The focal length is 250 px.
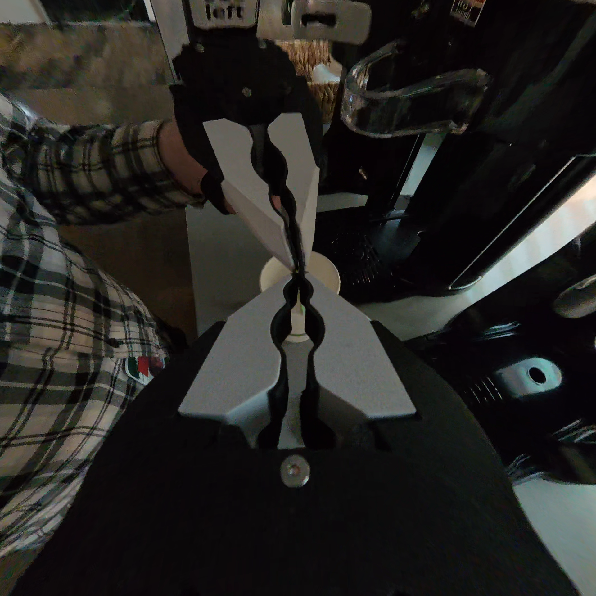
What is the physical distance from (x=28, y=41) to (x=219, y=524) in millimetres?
6483

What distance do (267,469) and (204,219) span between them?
482 millimetres

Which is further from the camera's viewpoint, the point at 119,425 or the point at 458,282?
the point at 458,282

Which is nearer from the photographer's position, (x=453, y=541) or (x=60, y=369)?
(x=453, y=541)

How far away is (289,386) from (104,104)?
13.194 ft

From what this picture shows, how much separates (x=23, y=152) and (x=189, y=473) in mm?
399

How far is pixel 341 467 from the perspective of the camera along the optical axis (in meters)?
0.050

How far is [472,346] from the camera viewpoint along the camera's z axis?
1.121 ft

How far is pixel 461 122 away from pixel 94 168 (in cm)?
37.1

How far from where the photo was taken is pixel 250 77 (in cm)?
15.7

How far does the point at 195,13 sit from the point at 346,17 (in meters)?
0.302

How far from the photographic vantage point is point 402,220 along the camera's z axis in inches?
18.33

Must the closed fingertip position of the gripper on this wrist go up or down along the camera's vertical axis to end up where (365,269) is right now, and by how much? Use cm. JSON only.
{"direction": "up", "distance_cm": 3.1}

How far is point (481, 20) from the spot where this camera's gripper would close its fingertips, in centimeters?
24.2

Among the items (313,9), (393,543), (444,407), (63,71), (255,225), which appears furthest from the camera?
(63,71)

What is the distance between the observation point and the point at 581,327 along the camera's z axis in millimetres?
310

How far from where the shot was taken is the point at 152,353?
1.011 feet

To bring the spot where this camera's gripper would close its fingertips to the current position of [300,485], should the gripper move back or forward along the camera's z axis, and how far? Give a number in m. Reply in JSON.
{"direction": "back", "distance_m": 0.104}

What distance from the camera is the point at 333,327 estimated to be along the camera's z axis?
9.2cm

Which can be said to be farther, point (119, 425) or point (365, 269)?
point (365, 269)

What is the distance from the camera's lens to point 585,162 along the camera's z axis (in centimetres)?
24.4

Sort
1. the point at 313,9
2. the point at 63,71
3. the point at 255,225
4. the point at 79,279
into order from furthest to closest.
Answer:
the point at 63,71, the point at 313,9, the point at 79,279, the point at 255,225

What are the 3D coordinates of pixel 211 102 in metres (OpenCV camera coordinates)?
(-0.052, -0.118, 0.150)

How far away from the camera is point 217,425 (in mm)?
61

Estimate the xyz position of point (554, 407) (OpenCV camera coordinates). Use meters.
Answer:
(0.310, 0.133, 0.303)

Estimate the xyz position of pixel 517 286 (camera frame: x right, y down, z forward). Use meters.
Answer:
(0.255, -0.014, 0.291)

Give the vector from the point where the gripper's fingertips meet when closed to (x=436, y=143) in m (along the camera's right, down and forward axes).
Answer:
(0.345, -0.371, 0.471)
